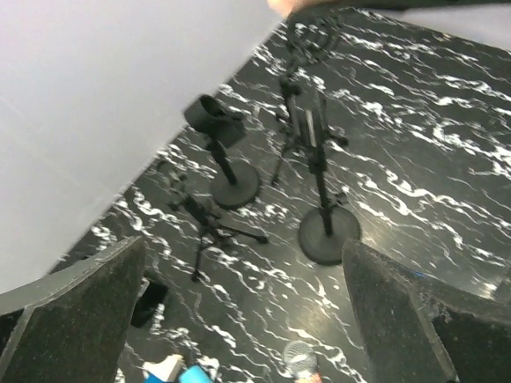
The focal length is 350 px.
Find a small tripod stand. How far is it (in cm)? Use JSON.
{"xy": [203, 212], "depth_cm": 56.8}
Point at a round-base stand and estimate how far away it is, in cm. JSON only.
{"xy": [322, 249], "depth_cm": 61.6}
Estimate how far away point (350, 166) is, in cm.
69.2
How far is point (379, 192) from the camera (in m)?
0.653
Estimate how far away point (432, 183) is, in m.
0.636
